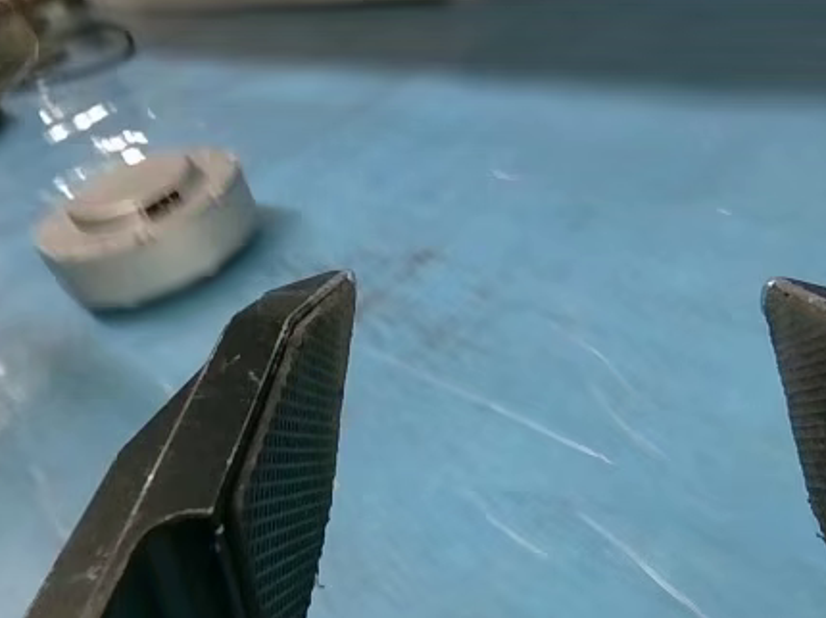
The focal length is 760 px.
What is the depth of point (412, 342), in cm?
27.9
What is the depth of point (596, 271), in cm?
28.7
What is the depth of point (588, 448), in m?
0.216
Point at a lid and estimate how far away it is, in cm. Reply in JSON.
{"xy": [141, 190], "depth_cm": 33.4}
